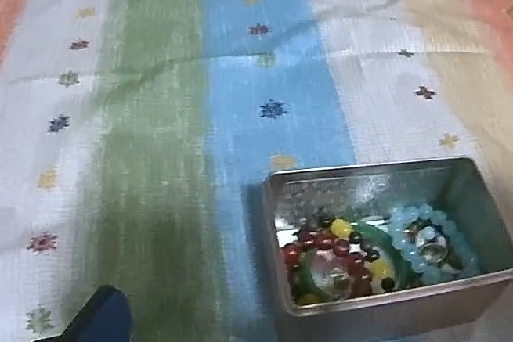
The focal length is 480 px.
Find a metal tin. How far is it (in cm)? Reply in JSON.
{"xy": [394, 324], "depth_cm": 27.1}
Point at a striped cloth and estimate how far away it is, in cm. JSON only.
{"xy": [158, 111], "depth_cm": 39.2}
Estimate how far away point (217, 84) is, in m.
0.42
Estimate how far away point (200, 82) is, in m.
0.42
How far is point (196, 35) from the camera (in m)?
0.47
